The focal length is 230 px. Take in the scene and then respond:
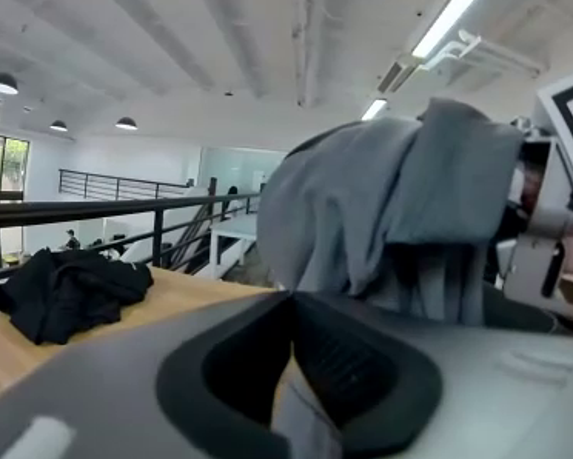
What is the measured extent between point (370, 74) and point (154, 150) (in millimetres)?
5678

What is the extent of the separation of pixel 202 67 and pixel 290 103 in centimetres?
231.5

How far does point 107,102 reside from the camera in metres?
5.190

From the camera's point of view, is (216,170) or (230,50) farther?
(216,170)

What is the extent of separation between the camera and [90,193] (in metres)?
5.898

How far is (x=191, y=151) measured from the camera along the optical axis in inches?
219.95

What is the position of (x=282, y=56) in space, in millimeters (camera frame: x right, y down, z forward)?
(-73, -3140, 3472)

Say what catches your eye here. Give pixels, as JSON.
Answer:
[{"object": "garment", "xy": [404, 207]}, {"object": "railing", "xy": [20, 222]}]

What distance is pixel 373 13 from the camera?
1.977 meters

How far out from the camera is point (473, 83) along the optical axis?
104.83 inches

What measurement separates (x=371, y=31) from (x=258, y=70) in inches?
104.86

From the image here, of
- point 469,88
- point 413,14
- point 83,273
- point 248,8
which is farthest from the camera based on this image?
point 469,88

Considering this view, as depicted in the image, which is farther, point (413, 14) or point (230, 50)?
point (230, 50)

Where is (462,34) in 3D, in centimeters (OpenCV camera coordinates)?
(174.7, -177.2, 139.5)

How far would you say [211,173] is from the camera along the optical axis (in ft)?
19.026

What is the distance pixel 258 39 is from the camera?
3.007m

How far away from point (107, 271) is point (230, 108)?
5731 mm

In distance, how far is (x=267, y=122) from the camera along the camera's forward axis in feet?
17.497
